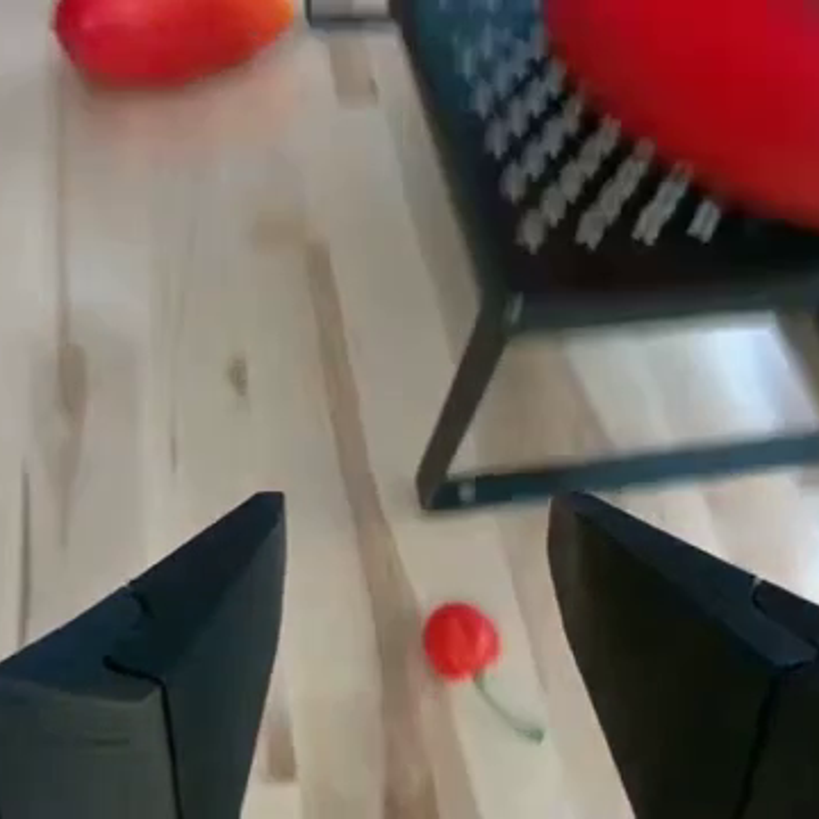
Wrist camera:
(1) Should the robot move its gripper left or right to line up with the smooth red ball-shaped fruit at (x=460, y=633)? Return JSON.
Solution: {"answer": "right"}
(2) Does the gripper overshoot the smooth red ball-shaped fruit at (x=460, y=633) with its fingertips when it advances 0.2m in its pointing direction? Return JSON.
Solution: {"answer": true}
